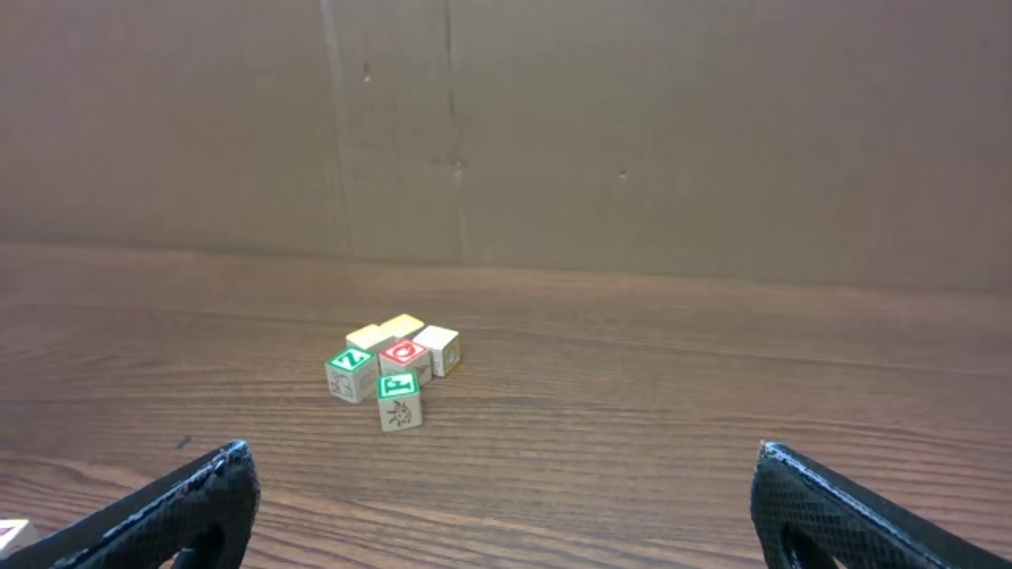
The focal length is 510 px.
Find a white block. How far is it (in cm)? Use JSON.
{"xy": [440, 339], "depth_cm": 43.7}
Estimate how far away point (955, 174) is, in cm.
50.2
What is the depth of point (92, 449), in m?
0.367
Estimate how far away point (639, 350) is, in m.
0.470
